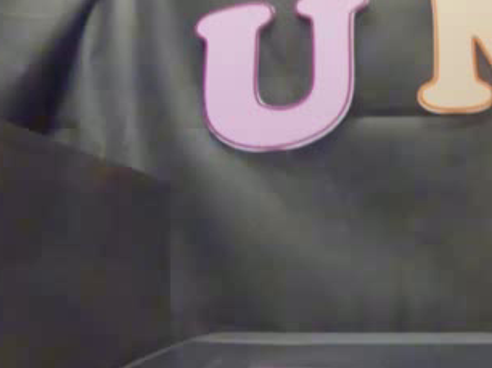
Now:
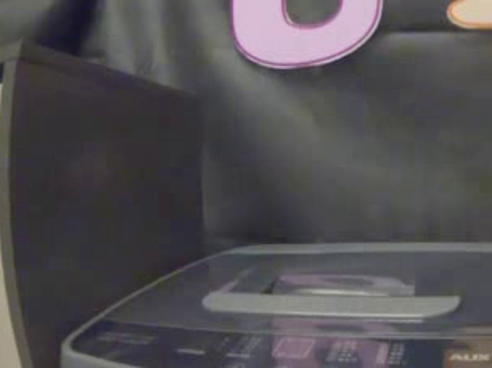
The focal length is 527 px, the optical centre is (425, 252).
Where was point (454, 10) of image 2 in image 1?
[424, 93]
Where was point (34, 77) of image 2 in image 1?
[2, 157]
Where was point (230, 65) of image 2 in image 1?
[202, 144]
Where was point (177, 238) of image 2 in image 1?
[145, 317]
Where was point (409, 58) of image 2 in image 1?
[379, 143]
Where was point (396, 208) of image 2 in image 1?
[365, 292]
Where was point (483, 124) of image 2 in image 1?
[452, 208]
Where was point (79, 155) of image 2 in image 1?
[48, 236]
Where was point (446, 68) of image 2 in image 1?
[415, 153]
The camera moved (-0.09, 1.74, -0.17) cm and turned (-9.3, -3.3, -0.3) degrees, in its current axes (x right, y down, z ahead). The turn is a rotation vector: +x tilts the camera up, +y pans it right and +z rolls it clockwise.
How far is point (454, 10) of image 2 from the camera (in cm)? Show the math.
Same point in image 1: (424, 93)
Lens distortion: too large to triangulate
Estimated depth ≈ 69.3 cm
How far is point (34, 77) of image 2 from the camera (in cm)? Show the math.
Same point in image 1: (2, 157)
Lens distortion: too large to triangulate
Estimated depth ≈ 27.8 cm
